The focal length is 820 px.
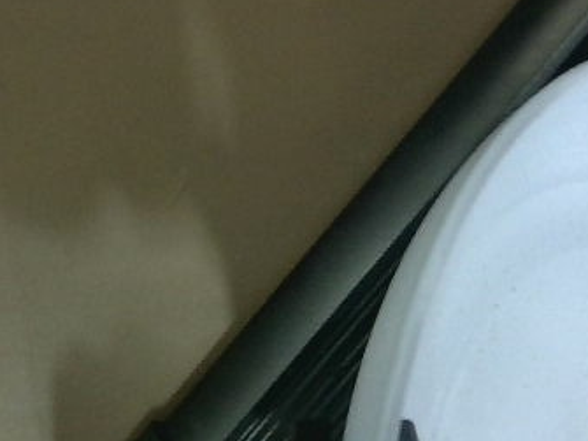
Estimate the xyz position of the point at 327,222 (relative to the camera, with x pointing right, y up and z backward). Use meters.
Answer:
(0.008, 0.000, -0.206)

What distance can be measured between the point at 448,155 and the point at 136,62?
0.074m

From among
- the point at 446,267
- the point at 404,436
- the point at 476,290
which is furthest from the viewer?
the point at 476,290

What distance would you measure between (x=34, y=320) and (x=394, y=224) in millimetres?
85

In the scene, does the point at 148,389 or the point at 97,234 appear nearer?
the point at 97,234

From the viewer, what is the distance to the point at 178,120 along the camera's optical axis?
0.178m

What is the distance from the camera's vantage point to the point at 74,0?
0.159 meters

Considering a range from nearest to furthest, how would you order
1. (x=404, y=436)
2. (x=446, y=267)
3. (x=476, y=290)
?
(x=404, y=436)
(x=446, y=267)
(x=476, y=290)

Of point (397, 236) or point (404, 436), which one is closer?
point (404, 436)

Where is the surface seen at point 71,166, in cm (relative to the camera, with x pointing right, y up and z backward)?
(-4.7, 1.2, -17.3)

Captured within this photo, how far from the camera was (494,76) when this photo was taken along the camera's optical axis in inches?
7.46

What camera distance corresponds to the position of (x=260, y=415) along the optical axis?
0.197 metres

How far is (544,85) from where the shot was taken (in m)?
0.187

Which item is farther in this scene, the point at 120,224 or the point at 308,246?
the point at 308,246

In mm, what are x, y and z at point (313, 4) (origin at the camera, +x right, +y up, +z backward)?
(4, 48, -179)

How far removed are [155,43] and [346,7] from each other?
1.74 inches

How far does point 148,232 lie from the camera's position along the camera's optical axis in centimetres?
18.7

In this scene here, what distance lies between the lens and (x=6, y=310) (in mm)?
182

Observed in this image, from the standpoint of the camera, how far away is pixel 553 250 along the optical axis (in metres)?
0.200

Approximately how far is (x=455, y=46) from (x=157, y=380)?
4.30 inches

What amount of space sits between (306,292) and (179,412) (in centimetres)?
4.4

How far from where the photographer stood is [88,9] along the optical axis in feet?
0.527

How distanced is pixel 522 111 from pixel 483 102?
0.011m
